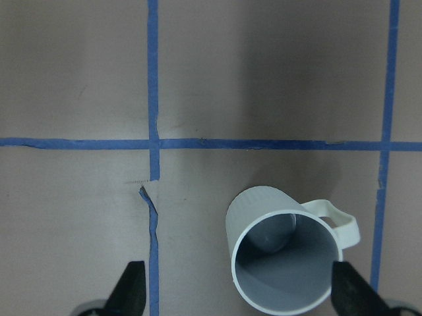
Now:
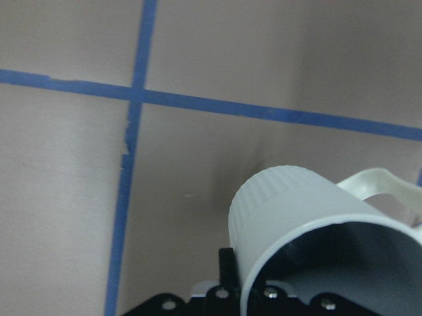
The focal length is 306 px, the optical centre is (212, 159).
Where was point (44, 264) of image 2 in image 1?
hidden
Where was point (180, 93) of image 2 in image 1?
out of view
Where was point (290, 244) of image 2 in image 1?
out of view
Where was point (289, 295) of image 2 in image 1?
on the gripper
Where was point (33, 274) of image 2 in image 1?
hidden
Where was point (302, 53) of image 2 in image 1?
out of view
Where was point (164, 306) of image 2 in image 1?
on the gripper
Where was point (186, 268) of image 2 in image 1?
out of view
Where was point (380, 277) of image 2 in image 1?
out of view
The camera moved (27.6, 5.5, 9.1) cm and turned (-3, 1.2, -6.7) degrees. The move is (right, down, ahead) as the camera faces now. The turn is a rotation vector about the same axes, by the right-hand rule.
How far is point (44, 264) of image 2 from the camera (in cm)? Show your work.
Same point in image 1: hidden, so can't triangulate
Estimated depth ≈ 25.7 cm
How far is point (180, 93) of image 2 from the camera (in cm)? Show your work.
Same point in image 1: out of view, so can't triangulate
Estimated depth ≈ 23.7 cm
